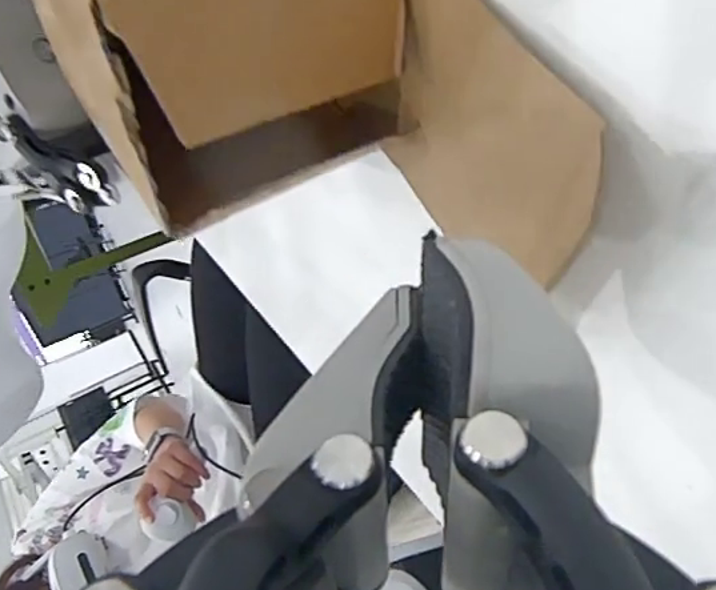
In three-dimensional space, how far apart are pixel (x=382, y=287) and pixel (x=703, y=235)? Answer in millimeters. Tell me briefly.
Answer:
Straight-line distance, pixel (x=382, y=287) to pixel (x=703, y=235): 182mm.
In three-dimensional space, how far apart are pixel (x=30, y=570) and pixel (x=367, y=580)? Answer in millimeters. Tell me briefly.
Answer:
Straight-line distance, pixel (x=30, y=570) to pixel (x=367, y=580): 1084mm.
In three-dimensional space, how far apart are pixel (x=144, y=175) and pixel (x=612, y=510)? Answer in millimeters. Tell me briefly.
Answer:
Straight-line distance, pixel (x=144, y=175) to pixel (x=612, y=510): 175mm.
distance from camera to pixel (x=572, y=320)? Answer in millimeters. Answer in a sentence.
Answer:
The range from the camera to pixel (x=572, y=320) is 170mm.
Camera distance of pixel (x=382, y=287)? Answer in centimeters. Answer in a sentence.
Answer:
The camera is separated from pixel (x=382, y=287) by 29.0cm.
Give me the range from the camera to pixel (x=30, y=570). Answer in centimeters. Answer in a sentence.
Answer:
From the lens, pixel (x=30, y=570) is about 98.5cm away.
